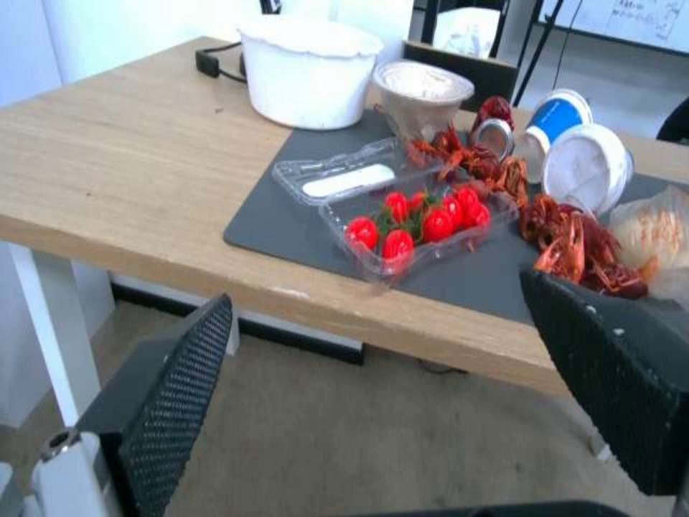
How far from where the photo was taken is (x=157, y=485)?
3.07 inches

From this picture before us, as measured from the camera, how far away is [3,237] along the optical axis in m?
0.295

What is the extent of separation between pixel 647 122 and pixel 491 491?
8.960 ft

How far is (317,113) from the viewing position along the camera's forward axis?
1.591ft

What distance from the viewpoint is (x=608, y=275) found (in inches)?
12.19

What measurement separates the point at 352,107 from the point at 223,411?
0.776 m

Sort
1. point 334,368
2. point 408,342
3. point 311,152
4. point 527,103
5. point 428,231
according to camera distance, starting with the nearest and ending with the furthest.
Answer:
1. point 408,342
2. point 428,231
3. point 311,152
4. point 334,368
5. point 527,103

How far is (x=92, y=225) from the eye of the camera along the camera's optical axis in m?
0.292

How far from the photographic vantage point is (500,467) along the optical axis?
100.6cm

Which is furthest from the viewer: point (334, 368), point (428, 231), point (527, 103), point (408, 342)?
point (527, 103)

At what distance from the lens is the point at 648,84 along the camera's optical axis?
244.7cm

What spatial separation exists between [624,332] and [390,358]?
1165mm

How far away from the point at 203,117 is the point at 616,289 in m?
0.505

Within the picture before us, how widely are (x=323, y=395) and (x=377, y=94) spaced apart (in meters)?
0.699

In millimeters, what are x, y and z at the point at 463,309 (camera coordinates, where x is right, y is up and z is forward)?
(96, -28, 285)

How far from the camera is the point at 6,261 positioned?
79.1 cm

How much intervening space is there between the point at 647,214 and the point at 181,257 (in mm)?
426

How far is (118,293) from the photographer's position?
1.196 meters

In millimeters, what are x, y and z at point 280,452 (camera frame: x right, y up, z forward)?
(-177, -378, 938)

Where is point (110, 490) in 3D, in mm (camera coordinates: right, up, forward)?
(-47, -33, 68)

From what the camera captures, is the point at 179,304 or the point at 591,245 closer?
the point at 591,245

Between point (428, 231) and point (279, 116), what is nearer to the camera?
point (428, 231)

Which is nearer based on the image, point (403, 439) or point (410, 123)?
point (410, 123)
